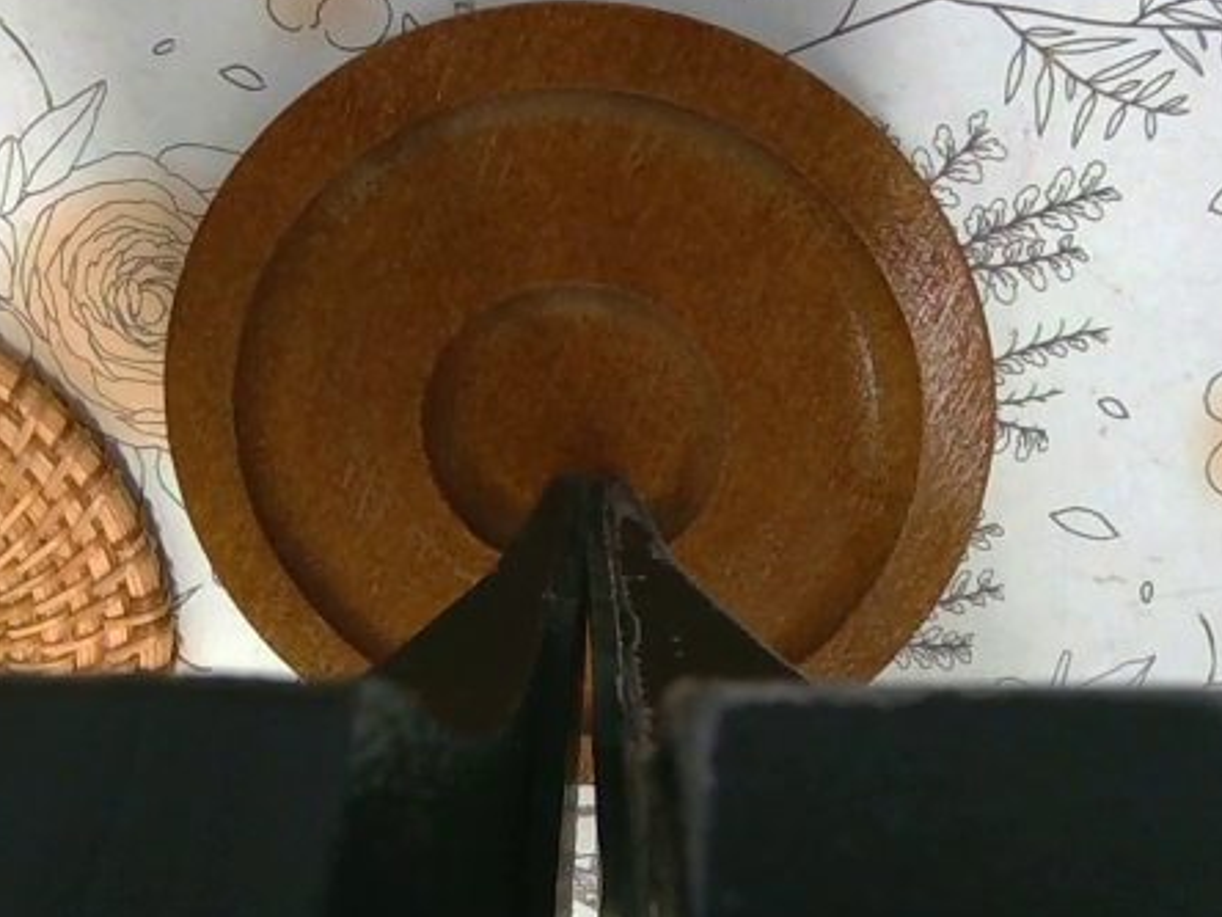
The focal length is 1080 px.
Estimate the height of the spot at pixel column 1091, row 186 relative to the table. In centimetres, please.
The spot at pixel column 1091, row 186 is 0.0 centimeters above the table.
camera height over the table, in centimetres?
The lens's height over the table is 14.5 centimeters.
